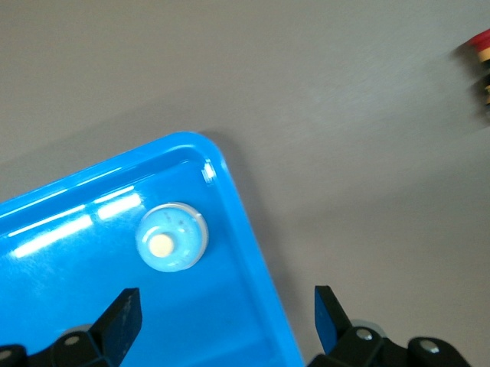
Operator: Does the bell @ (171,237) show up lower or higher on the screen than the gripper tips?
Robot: higher
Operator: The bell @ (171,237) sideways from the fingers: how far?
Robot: left: 53 millimeters
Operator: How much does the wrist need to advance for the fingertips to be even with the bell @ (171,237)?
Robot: 92 millimeters
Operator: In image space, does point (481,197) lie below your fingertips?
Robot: no
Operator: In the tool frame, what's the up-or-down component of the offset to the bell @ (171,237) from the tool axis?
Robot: up: 4 millimeters
